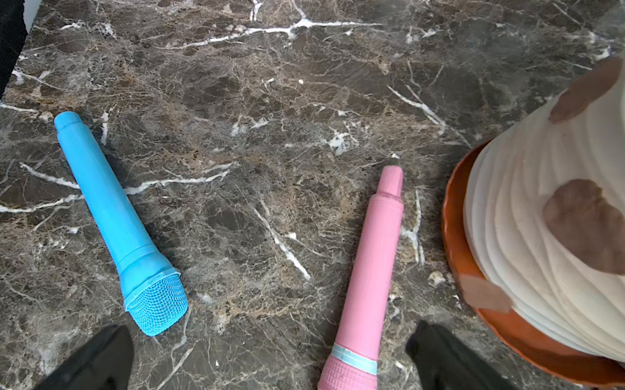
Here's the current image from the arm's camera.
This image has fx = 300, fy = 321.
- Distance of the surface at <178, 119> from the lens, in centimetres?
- Roughly 31.9 cm
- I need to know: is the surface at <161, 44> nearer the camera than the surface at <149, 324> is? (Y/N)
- N
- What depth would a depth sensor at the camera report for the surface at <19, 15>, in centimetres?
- Roughly 33.6 cm
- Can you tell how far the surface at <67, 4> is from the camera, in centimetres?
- Roughly 33.8 cm
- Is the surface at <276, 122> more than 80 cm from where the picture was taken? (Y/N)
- N
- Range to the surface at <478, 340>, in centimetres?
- Roughly 30.9 cm
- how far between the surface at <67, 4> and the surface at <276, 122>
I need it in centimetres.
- Roughly 32.6 cm
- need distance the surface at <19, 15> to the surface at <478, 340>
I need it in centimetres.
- Roughly 65.1 cm
